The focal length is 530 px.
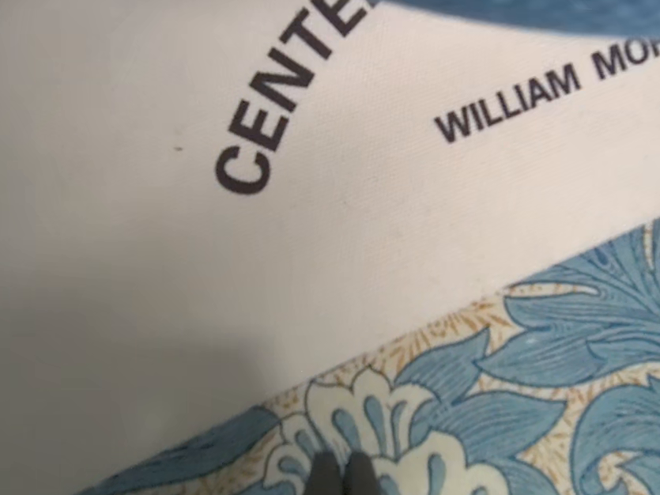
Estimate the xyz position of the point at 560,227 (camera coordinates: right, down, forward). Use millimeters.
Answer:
(57, -5, 130)

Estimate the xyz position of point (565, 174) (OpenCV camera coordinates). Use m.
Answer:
(0.058, -0.017, 0.129)

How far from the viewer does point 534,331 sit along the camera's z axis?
0.132 m

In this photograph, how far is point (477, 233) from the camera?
12.8 cm

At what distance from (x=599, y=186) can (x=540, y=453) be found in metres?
0.062

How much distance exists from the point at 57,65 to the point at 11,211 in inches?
1.40

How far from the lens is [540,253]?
0.130 meters

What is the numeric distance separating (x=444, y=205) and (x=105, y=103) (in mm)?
83

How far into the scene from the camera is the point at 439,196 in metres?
0.126

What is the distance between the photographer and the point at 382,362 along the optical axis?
130mm

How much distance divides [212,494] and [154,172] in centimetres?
7.3

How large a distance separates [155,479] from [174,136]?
3.10 inches

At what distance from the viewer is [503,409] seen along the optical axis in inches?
5.25

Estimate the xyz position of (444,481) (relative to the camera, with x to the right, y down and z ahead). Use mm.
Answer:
(27, 51, 134)

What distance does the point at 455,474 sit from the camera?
0.134m

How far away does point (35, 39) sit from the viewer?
0.127 meters

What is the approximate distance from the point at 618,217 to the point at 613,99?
2.8 cm

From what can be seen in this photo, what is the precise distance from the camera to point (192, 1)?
0.120 meters
